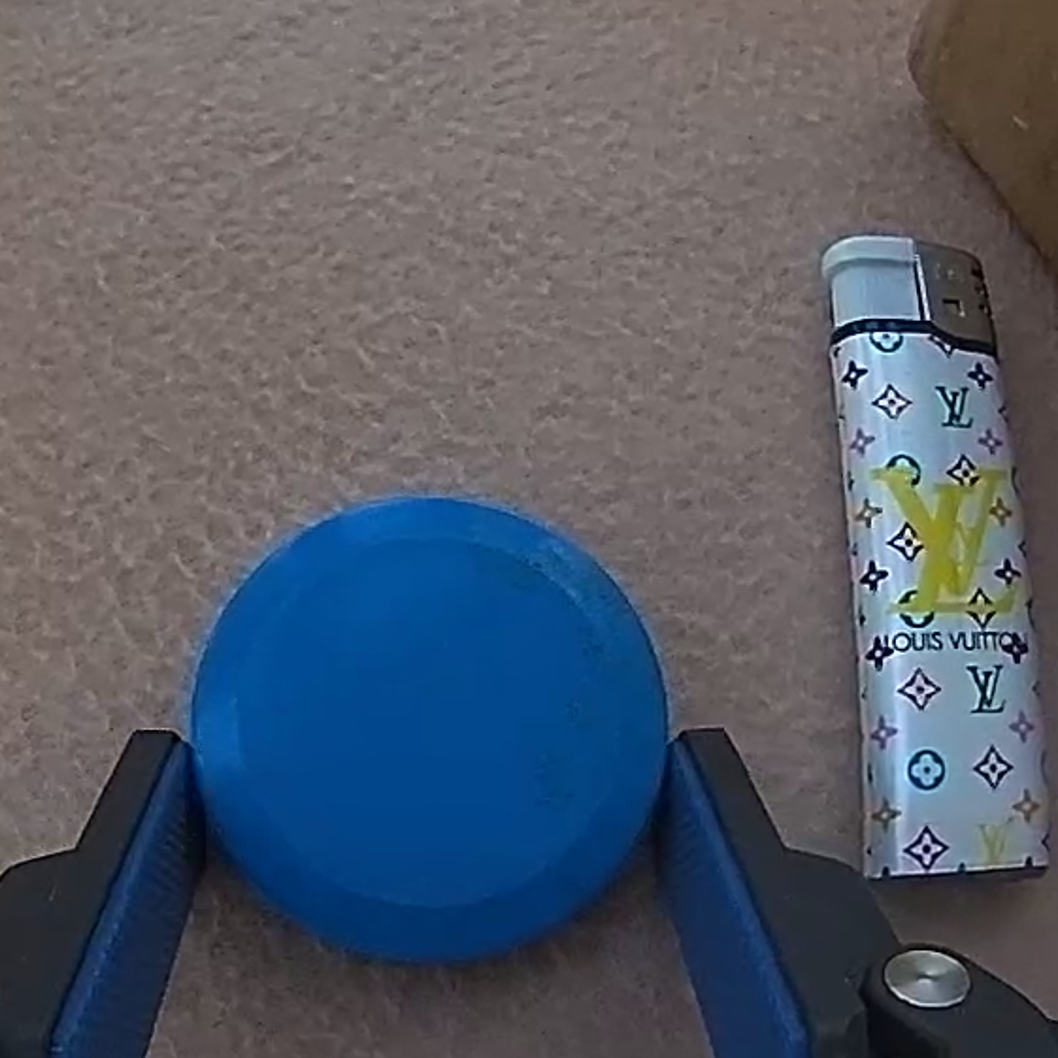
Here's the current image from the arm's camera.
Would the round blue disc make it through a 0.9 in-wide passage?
No.
